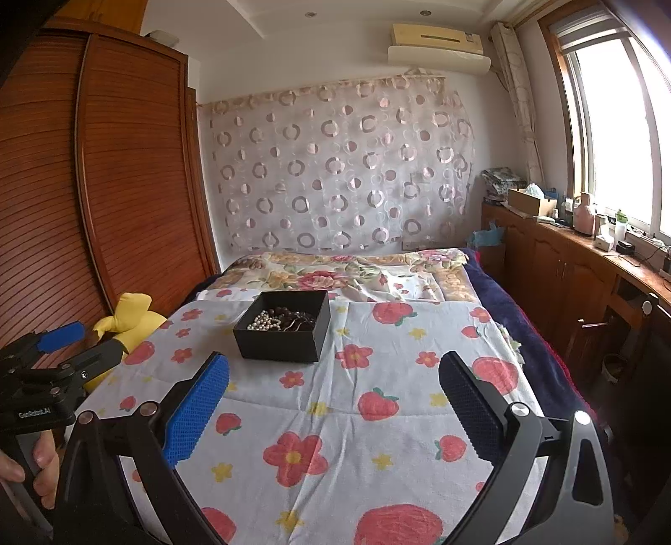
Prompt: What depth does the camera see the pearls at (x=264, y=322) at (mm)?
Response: 412 mm

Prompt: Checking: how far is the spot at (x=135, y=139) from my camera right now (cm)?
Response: 72.9 cm

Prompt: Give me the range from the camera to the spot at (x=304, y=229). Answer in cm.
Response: 222.7 cm

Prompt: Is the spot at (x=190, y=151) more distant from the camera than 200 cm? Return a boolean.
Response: False

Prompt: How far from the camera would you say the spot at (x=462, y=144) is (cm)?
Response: 173.9 cm

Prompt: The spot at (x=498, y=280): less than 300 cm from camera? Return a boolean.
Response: True

